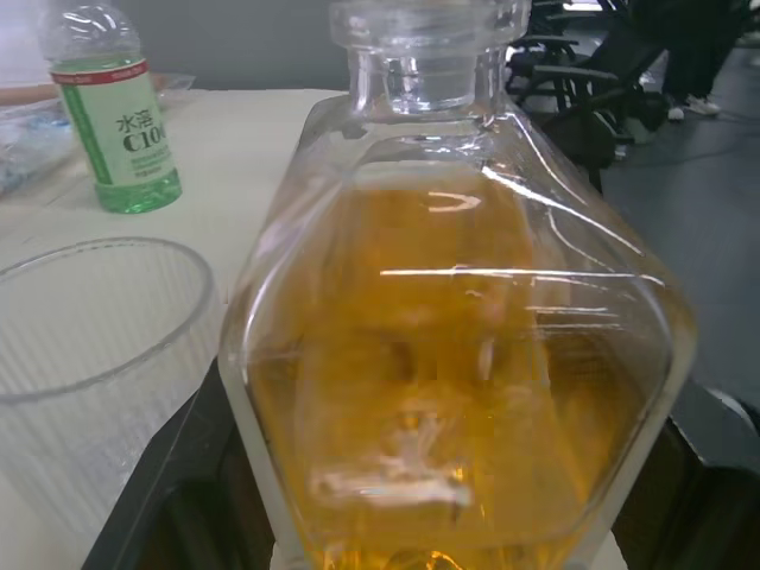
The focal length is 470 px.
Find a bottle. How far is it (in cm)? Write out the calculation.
Location: (90, 42)
Edges: (70, 118), (152, 89)
Span in the image = √((152 − 70)² + (118 − 89)²) = 87 px
True span ≈ 5.8 cm
Distance from the camera = focal length × true span ÷ span in the image = 470 × 5.8 ÷ 87 = 31.3 cm
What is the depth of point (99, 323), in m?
0.152
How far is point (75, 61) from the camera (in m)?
0.301
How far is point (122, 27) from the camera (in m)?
0.311
